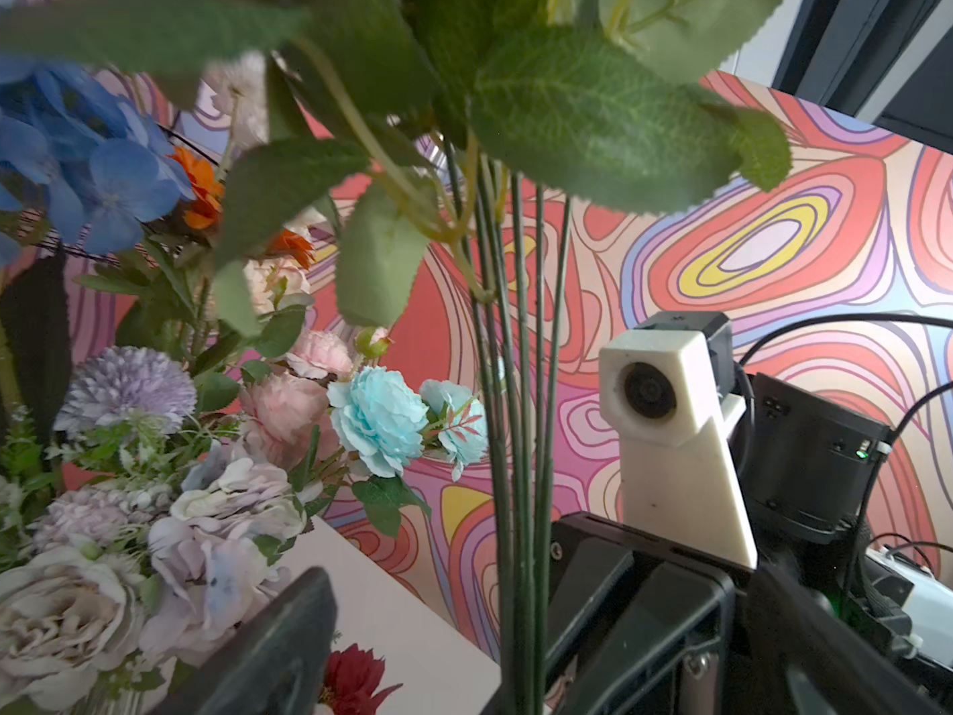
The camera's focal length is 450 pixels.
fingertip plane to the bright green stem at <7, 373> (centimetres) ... 13.3
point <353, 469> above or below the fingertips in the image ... above
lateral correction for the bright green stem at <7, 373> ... left
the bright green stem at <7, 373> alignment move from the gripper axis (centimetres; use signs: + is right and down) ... [-26.1, 2.7]
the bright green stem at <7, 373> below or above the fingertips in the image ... above
